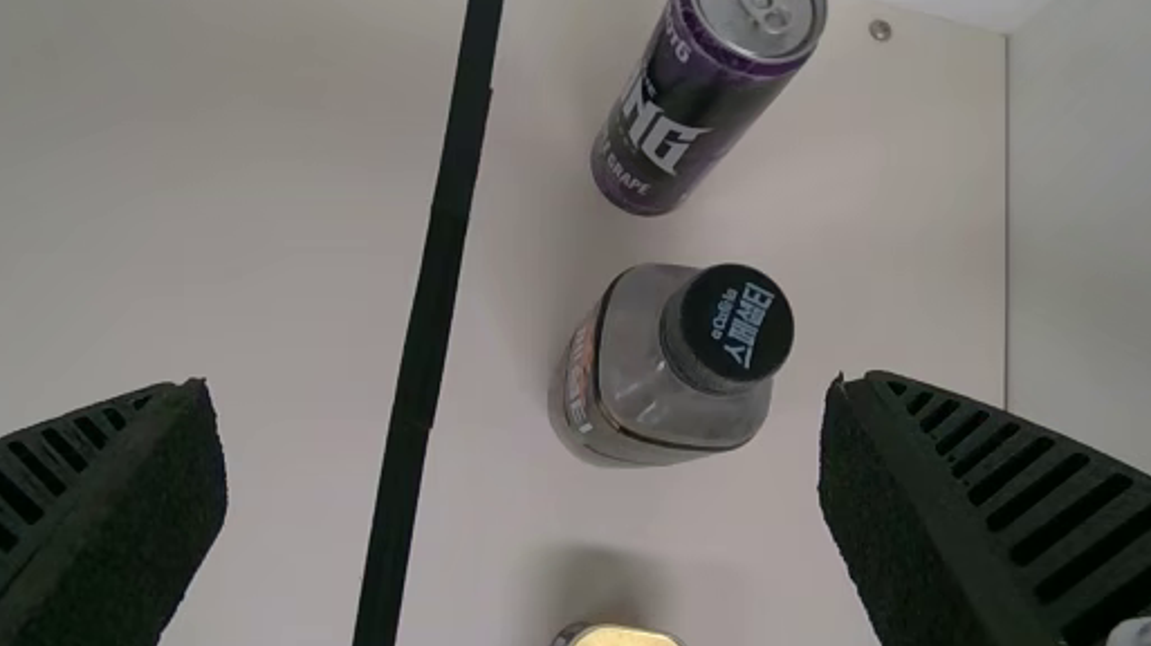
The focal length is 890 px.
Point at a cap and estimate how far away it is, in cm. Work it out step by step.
Pixel: (725, 328)
Edges: (665, 348), (788, 306)
Apparent size = sqrt((788 - 665)^2 + (348 - 306)^2) = 130 px
Physical size ≈ 4.1 cm
Depth = focal length * physical size / apparent size = 890 * 4.1 / 130 = 28.1 cm
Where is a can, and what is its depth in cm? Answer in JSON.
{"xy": [746, 14], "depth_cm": 31.8}
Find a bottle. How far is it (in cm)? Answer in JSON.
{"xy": [669, 362], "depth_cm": 27.9}
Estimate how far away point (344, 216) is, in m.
0.42
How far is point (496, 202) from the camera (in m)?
0.44
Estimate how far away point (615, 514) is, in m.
0.42
